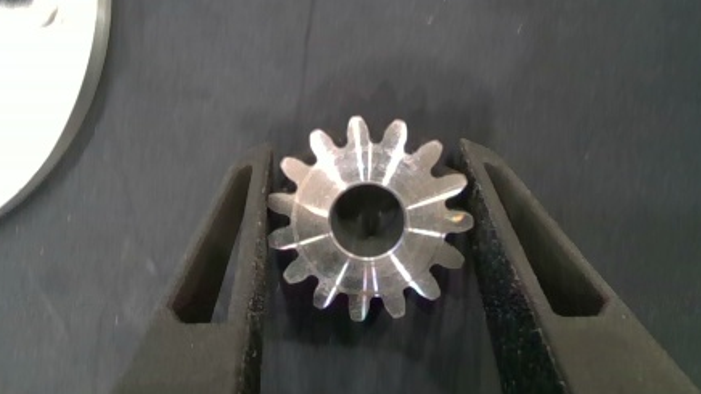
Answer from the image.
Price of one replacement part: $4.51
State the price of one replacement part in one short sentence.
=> One replacement part costs $4.51.
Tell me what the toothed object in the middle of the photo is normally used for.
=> It is normally used to pass rotation and torque from one machine part to another.
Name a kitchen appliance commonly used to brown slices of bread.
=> A toaster
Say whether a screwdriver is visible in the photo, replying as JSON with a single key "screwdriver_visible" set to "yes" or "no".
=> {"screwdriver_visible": "no"}
the depth at point 103,378, in mm? Answer in a sentence.
=> From the lens, point 103,378 is about 140 mm away.
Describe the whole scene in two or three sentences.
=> A shiny metal gear with a round hole in its center sits between two dark gripper fingers. The surface beneath is dark grey with a few small marks. Part of a pale, round object with a smooth edge shows in the top left corner.
Camera distance of the gear at 368,214, in mm? Answer in a sentence.
=> The camera sees the gear at 368,214 at a depth of 118 mm.
Between point 166,307 and the gear at 368,214, what's the distance, in mm? Answer in a sentence.
=> The segment joining point 166,307 and the gear at 368,214 has a length of 54 mm.
Would you say point 216,208 or point 571,28 is farther from the camera? Answer in a sentence.
=> Ranking point 216,208 and point 571,28 by depth, the farther comes out as point 571,28.
